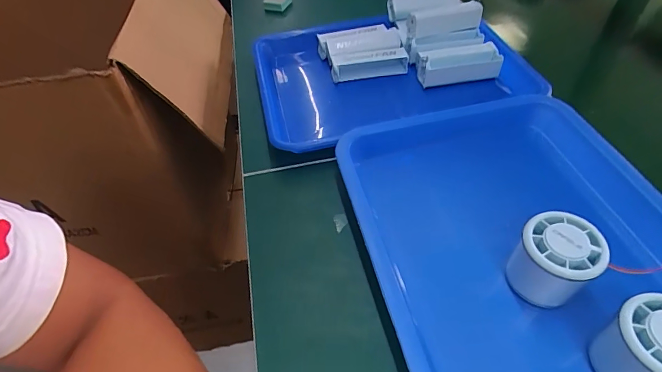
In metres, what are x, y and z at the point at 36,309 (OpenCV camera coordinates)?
(-0.179, 0.075, 0.243)

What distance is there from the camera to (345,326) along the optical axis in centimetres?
33.1

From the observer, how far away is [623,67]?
4.215 feet

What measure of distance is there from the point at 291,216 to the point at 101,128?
0.27m

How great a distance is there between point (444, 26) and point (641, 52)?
1231 mm

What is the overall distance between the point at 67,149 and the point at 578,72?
104.1cm

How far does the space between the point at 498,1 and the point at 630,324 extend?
710 millimetres

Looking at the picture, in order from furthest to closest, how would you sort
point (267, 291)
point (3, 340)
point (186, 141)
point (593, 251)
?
point (186, 141) → point (267, 291) → point (593, 251) → point (3, 340)

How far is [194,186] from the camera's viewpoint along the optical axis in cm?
56.3

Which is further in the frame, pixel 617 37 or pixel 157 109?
pixel 617 37

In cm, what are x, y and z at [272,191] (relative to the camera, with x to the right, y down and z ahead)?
(-6.3, 0.6, 43.0)

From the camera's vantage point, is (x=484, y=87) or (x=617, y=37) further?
(x=617, y=37)

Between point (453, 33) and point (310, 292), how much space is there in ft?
1.33

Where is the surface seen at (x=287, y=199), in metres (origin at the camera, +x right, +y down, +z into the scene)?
(-0.045, 0.014, 0.419)

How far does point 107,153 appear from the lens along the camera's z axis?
0.50 meters

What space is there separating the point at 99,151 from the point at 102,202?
9.2 cm

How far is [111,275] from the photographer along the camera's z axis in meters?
0.30

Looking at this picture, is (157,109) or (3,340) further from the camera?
(157,109)

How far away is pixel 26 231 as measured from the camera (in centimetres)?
25.6

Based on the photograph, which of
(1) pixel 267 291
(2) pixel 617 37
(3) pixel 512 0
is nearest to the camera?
(1) pixel 267 291

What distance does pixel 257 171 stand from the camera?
0.45 metres

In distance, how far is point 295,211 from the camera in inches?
16.07

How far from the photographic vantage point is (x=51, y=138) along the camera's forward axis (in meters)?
0.51
